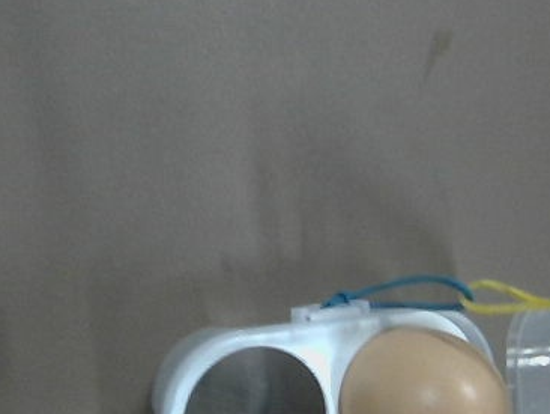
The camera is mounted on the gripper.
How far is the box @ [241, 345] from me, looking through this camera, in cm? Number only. 19
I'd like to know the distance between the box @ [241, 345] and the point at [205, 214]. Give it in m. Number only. 0.05
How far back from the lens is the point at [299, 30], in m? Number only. 0.23
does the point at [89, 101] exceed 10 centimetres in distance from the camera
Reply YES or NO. YES
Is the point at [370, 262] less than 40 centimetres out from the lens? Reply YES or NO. YES
